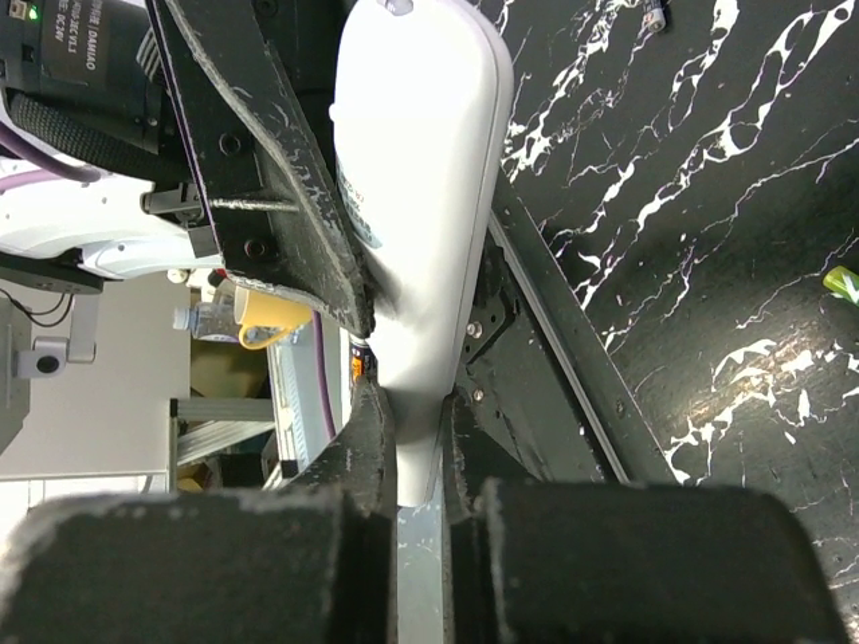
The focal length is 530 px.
Query: Along the approach vector, what's the offset from the TCP to the green battery at (839,281)?
(A) 8 cm
(B) 12 cm
(C) 6 cm
Result: (A) 8 cm
Query: Should the TCP slide left or right to align with the green battery at (839,281)?
(A) left
(B) right
Result: (B) right
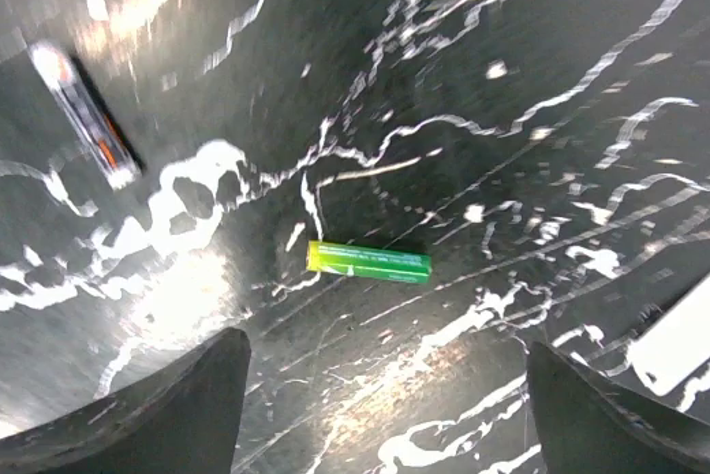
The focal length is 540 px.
Query: Along the approach vector, what's the offset from the TCP to the green battery at (336,258)?
(A) 5 cm
(B) 10 cm
Result: (A) 5 cm
Query: Should the TCP slide left or right to align with the green battery at (336,258)?
(A) left
(B) right
Result: (A) left
